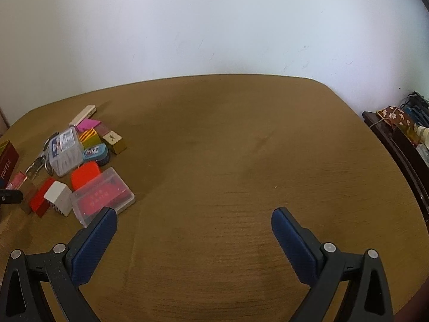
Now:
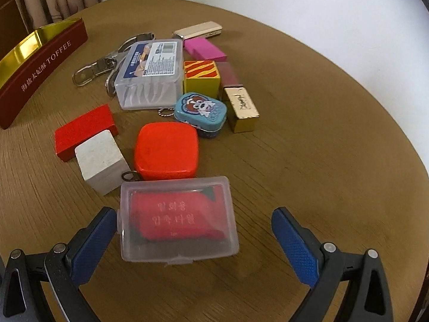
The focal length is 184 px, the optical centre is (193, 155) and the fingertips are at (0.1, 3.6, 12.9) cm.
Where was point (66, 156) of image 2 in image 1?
[43, 210]
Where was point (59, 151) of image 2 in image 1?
[37, 208]
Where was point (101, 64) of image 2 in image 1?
[37, 163]
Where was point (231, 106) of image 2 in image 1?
[107, 142]
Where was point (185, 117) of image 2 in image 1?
[88, 159]
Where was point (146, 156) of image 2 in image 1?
[77, 183]
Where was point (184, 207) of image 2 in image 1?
[101, 191]
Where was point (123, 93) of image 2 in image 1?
[56, 166]
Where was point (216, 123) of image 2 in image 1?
[102, 153]
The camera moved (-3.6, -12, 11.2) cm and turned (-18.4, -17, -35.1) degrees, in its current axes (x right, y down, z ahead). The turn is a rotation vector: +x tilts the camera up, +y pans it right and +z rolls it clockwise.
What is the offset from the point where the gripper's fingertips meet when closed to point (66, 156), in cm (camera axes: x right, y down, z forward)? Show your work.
In image 1: (43, 210)
Lens distortion: too large to triangulate
Depth by eye ≈ 15.5 cm
Right of the camera ≈ -13.0 cm
Down from the camera ≈ 0.1 cm
From the fingertips = (right, down, depth) − fingertips = (-13.0, 0.1, 15.5) − (0.1, 3.6, 12.9) = (-13.1, -3.5, 2.6) cm
Between the fingers? no
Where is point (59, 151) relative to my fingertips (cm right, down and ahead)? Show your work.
In image 1: (37, 208)
Lens distortion: too large to triangulate
Depth by eye ≈ 14.6 cm
Right of the camera ≈ -13.2 cm
Down from the camera ≈ -0.4 cm
From the fingertips = (right, down, depth) − fingertips = (-13.2, -0.4, 14.6) − (0.1, 3.6, 12.9) = (-13.3, -4.0, 1.7) cm
Between the fingers? no
